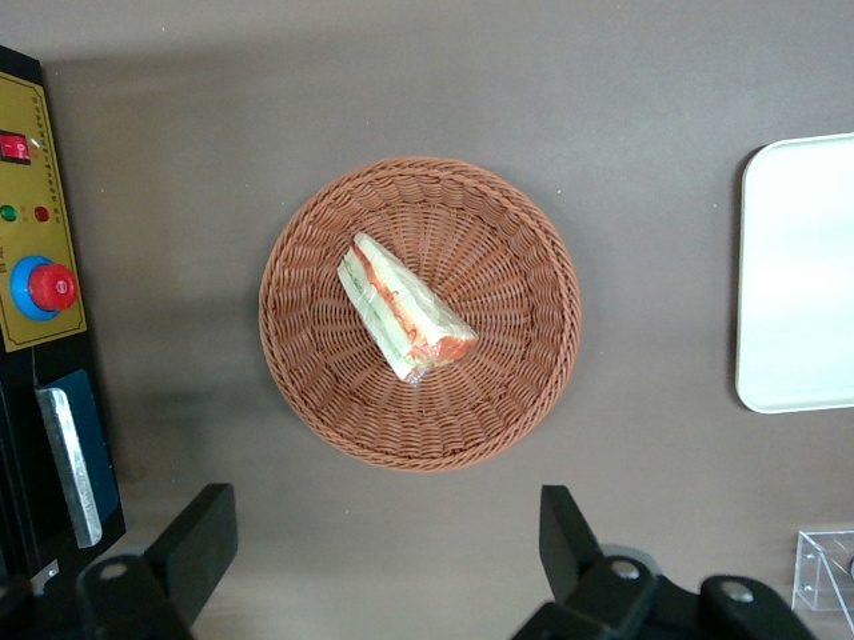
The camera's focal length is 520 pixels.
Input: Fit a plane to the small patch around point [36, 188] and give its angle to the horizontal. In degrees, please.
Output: 88°
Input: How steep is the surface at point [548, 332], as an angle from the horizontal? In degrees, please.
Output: 63°
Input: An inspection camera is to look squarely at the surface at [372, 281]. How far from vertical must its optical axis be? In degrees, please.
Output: 49°
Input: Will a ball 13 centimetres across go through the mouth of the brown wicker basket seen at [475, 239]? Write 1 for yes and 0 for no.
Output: 1
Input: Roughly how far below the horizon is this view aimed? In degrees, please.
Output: 77°
